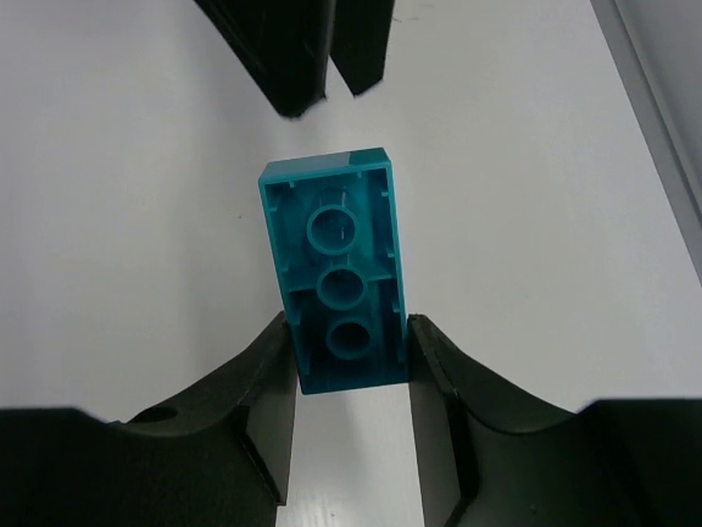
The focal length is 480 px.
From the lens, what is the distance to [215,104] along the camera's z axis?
384 millimetres

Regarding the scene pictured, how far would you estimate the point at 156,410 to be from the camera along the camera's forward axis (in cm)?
8.1

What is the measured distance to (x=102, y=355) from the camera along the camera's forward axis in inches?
12.70

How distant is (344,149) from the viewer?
0.389 meters

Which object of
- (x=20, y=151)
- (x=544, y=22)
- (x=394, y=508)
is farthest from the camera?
(x=544, y=22)

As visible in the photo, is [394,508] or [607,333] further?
[607,333]

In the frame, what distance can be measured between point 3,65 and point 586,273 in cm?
48.8

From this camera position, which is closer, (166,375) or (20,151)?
(166,375)

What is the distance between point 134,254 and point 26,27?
0.210m

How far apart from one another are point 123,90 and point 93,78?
2.5 cm

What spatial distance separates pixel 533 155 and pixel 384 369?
13.39 inches

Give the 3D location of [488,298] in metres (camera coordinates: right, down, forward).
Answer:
(0.107, 0.027, 0.372)

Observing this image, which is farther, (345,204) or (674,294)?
(674,294)

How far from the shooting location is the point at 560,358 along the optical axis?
36.8 cm

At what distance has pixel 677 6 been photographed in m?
0.461

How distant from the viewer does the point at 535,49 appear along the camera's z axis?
0.447 m

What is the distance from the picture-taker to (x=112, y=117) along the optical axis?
0.369 meters

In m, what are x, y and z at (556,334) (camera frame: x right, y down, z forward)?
(0.161, 0.056, 0.372)

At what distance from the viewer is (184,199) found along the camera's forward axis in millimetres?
359

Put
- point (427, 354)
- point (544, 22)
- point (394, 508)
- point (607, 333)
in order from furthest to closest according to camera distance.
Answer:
point (544, 22) > point (607, 333) > point (394, 508) > point (427, 354)

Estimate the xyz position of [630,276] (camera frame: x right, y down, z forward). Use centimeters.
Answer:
(23.6, 1.1, 39.6)

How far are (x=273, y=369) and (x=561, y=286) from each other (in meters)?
0.337

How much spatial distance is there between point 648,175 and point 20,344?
0.519 m
